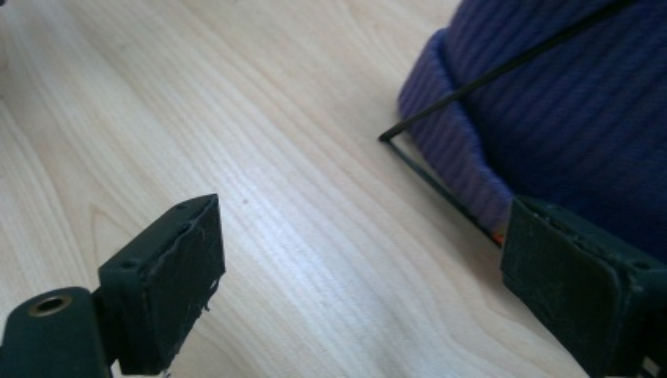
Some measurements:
The camera's distance to the folded brim at pixel (452, 148) comes out to 16.8 cm.
In the comparison between pixel (527, 180) and pixel (41, 155), the closer to the camera is pixel (527, 180).
The camera is separated from pixel (578, 331) by 6.8 cm.
Comparing how far pixel (350, 287) and pixel (589, 37) are from the camera, the farther is pixel (350, 287).
The z-distance from the camera to pixel (335, 139) is 21.5 cm.
The range from the camera to pixel (106, 55) is 24.3 cm.
